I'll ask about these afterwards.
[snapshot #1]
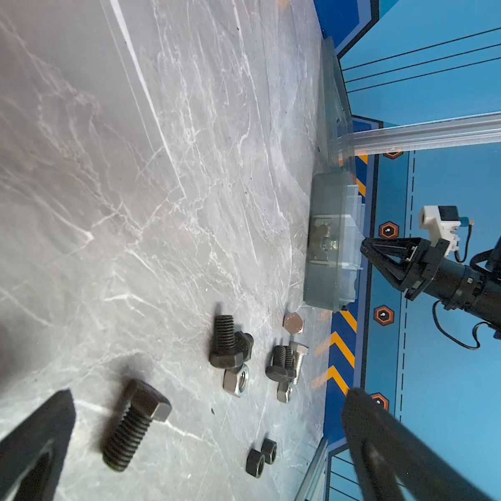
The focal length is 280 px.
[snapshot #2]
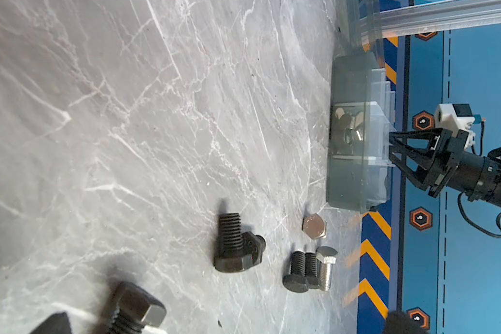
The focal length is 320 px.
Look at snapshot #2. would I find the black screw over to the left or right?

Left.

